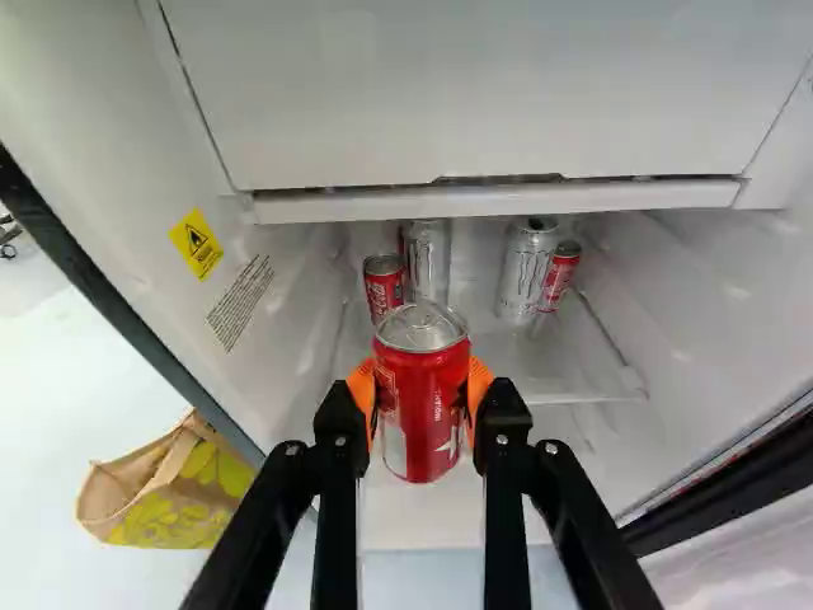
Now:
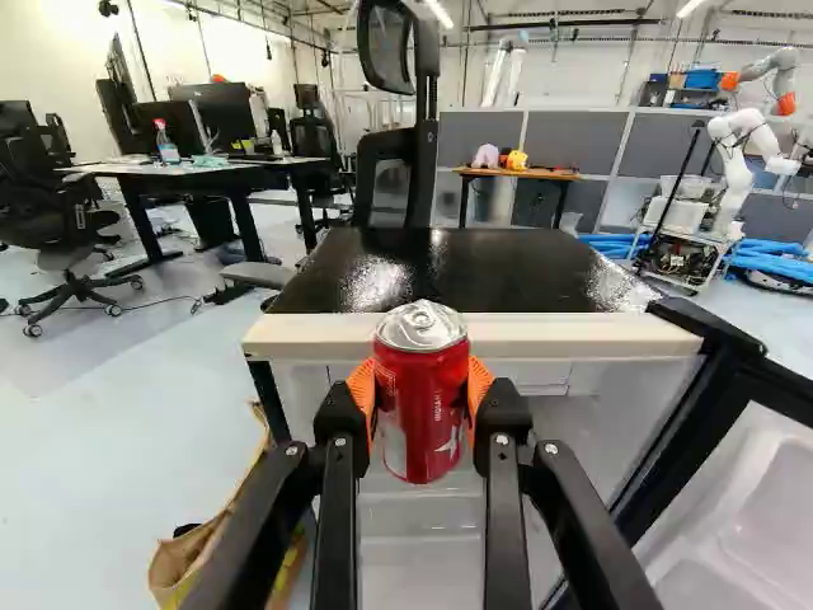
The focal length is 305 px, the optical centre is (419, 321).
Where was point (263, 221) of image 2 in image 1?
hidden
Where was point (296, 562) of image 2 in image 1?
hidden
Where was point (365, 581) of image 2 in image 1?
[365, 507]
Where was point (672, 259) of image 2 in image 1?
hidden
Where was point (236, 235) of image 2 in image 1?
hidden
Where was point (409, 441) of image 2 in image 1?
moved
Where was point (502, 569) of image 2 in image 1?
on the gripper
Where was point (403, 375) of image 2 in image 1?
moved
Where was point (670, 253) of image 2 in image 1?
hidden
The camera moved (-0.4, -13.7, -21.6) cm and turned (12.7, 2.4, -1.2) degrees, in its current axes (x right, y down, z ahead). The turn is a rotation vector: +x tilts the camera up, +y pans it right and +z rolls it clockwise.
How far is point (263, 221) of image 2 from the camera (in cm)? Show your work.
Same point in image 1: hidden, so can't triangulate
Depth ≈ 376.5 cm
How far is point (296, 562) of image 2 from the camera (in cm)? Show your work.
Same point in image 1: hidden, so can't triangulate
Depth ≈ 74.1 cm
